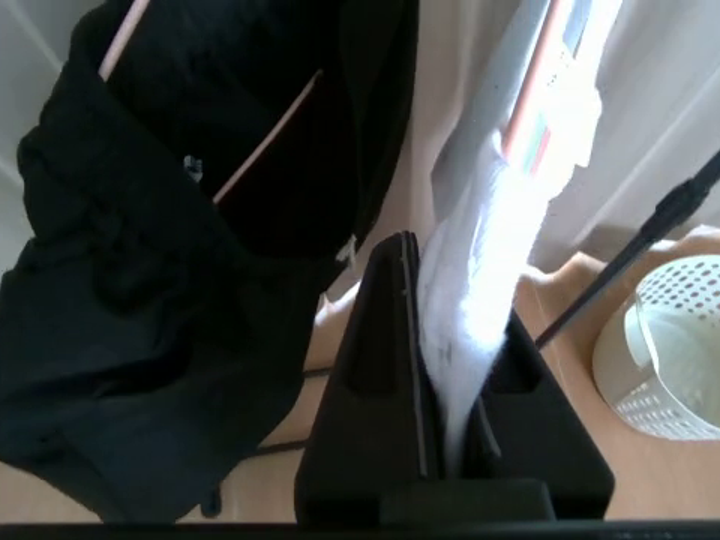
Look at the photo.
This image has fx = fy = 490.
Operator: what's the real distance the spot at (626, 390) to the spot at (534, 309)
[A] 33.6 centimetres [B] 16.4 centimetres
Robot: A
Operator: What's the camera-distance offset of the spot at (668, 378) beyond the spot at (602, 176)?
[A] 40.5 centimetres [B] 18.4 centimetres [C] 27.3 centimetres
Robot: B
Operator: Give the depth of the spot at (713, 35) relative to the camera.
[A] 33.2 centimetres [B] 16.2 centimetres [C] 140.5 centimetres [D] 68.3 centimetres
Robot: D
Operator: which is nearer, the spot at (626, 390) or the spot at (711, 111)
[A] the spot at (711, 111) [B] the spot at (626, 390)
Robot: A
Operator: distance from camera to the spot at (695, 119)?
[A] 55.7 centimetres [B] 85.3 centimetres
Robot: B
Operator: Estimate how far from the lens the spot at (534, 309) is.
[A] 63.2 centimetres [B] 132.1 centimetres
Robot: B
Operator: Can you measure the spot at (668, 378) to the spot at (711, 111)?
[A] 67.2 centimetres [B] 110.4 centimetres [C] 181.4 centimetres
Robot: A
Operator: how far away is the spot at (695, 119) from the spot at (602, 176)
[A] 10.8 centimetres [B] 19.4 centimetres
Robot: B
